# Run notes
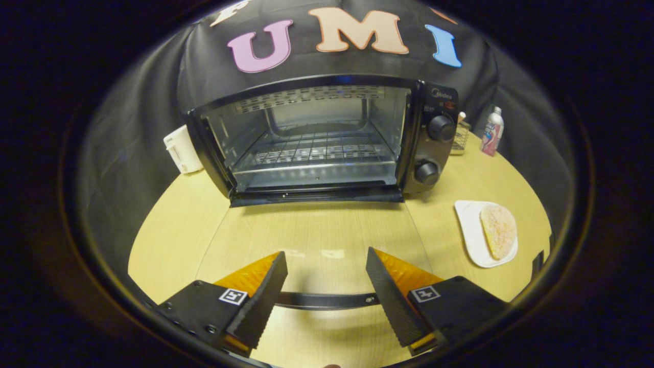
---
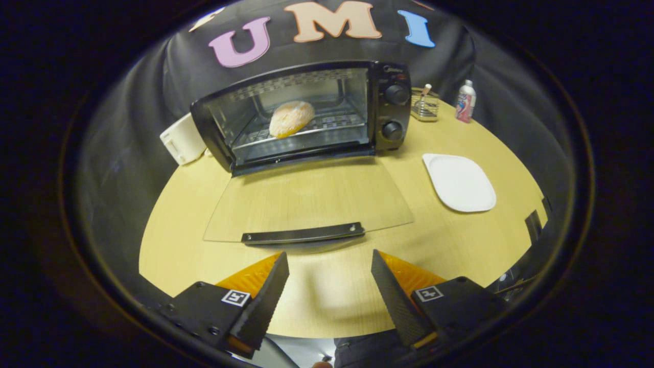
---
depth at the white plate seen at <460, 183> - 231 mm
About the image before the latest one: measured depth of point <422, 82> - 116 mm
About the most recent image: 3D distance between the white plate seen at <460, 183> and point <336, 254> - 249 mm
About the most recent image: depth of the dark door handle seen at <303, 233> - 178 mm
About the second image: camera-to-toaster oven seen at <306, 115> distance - 231 mm
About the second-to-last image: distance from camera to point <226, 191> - 227 mm
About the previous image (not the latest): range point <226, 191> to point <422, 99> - 300 mm
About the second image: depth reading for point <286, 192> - 256 mm
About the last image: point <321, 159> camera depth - 279 mm
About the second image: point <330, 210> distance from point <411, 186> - 133 mm
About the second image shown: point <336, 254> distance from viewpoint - 179 mm
